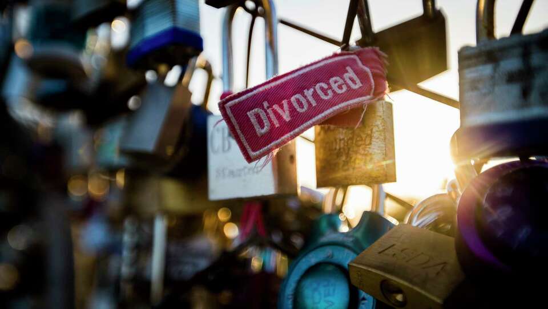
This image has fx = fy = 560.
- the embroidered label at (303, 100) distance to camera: 10.5 in.
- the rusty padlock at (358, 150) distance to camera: 11.3 in.
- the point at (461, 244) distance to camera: 8.9 in.
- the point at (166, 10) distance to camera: 14.3 in.
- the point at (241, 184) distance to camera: 12.7 in.
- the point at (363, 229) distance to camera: 11.2 in.
